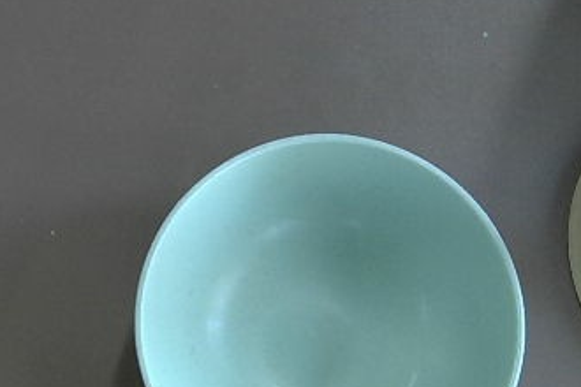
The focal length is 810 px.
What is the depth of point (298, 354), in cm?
32.9
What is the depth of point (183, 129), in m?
0.355
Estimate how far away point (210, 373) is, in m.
0.317
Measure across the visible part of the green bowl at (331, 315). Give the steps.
True size ≈ 13.3 cm
Edges: (136, 326), (523, 326)
Apparent size = 523 - 136 = 387 px
